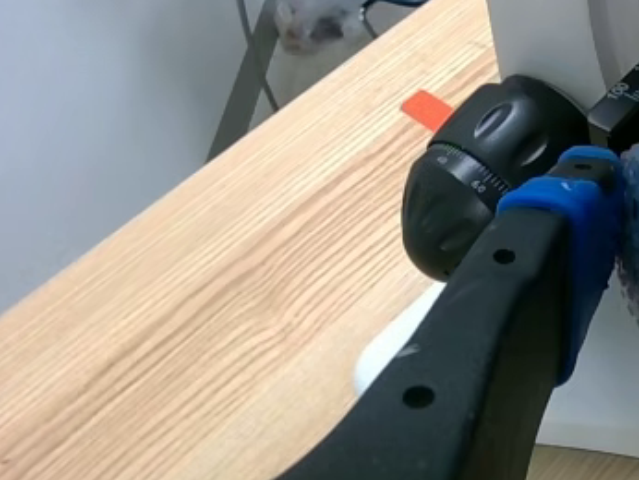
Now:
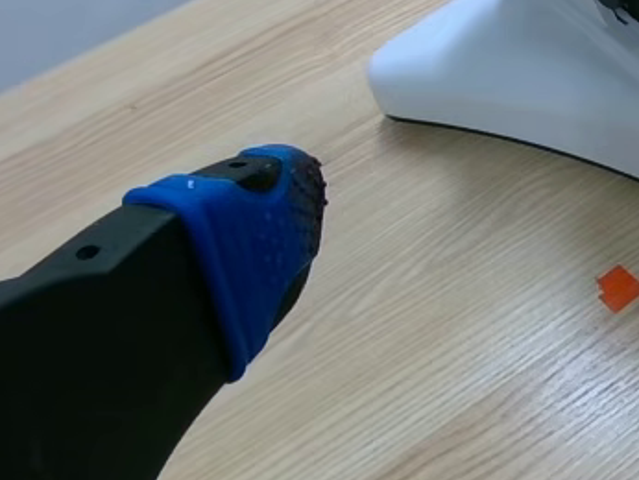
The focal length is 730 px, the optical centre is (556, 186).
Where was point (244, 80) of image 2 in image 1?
[167, 388]
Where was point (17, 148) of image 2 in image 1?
out of view
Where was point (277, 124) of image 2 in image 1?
[230, 458]
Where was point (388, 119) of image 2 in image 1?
hidden
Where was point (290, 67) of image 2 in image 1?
[230, 356]
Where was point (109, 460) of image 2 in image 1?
on the gripper
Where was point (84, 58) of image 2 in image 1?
out of view
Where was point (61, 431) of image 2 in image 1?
on the gripper
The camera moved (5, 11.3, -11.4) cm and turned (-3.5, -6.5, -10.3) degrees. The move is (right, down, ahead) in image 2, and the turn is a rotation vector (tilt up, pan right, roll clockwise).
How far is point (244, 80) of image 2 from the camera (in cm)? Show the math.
In image 1: (167, 388)
Lens distortion: small
Corrected for the turn = (167, 388) rotated by (3.5, 6.5, 10.3) degrees = (248, 271)
Parallax in y = 271 - 80 = 191 px
Pixels from centre = 271 - 186 = 85 px
Depth = (focal length × move down - pixels from centre × move ahead) / parallax = (730 × 11.3 - 85 × (-11.4)) / 191 = (8249 - (-969)) / 191 = 9218 / 191 = 48.3 cm
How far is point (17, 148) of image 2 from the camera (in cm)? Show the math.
In image 1: out of view, so can't triangulate
Estimated depth ≈ 46.2 cm
